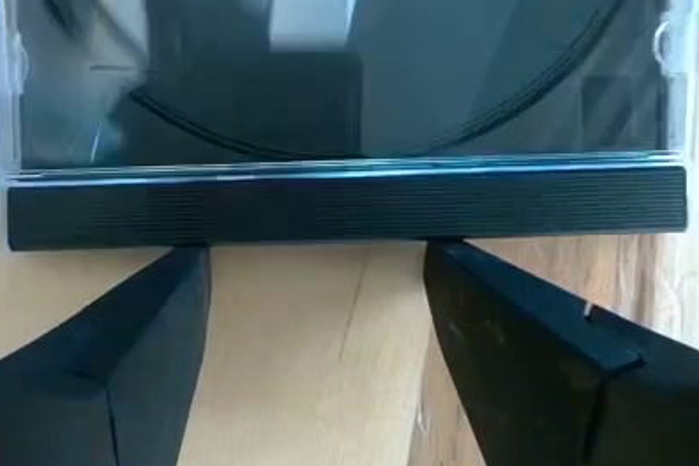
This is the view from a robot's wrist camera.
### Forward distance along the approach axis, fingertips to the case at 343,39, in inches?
0.6 inches

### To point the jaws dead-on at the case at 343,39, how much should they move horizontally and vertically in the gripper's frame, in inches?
0.1 inches to the right and 1.5 inches up

